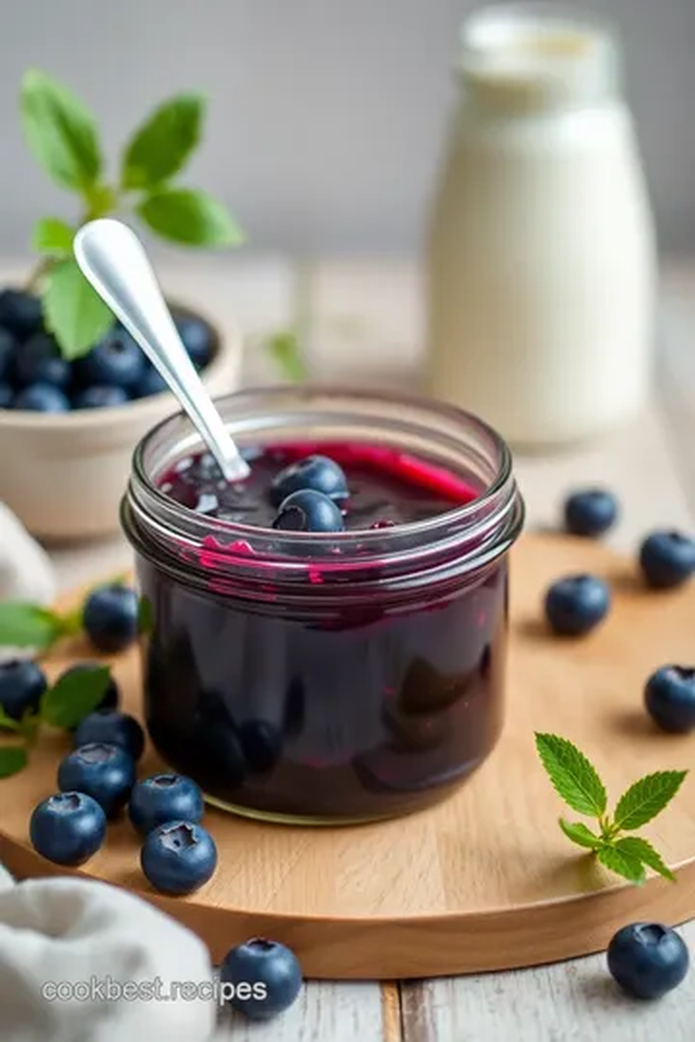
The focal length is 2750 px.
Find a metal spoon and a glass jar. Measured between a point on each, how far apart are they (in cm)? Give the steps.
Metal spoon: pixel (153, 327), depth ≈ 59.5 cm
Glass jar: pixel (327, 620), depth ≈ 56.6 cm
Difference across the image ≈ 7.3 cm
Depth difference = 59.5 - 56.6 = 2.9 cm
Distance = √(difference across the image² + depth difference²) = √(7.3² + 2.9²) = 7.9 cm
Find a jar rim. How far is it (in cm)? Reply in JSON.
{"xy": [300, 547], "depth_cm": 56.2}
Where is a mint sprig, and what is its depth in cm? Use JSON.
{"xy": [105, 197], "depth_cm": 73.0}
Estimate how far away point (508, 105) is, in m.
0.777
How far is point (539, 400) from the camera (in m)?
0.799
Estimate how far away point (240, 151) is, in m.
0.973
